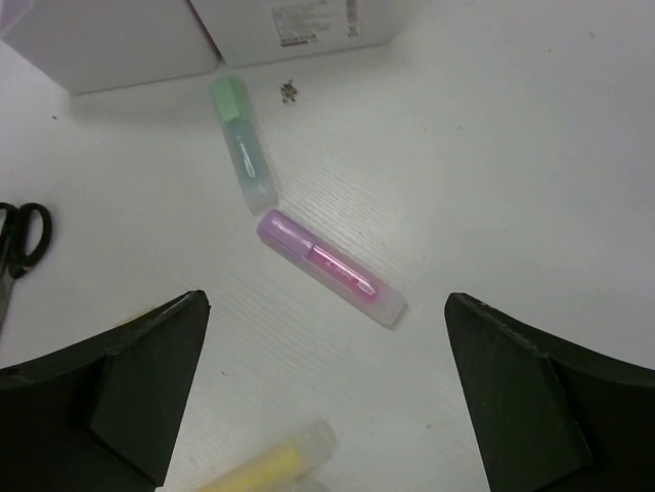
How far is pixel x=62, y=287 to pixel x=346, y=416? Give it in inches. Just the number.
Answer:
9.3
Is it more than 20 in from the camera to pixel x=249, y=381?
Answer:
No.
19 in — is pixel x=346, y=416 closer than that to the camera?
Answer:
Yes.
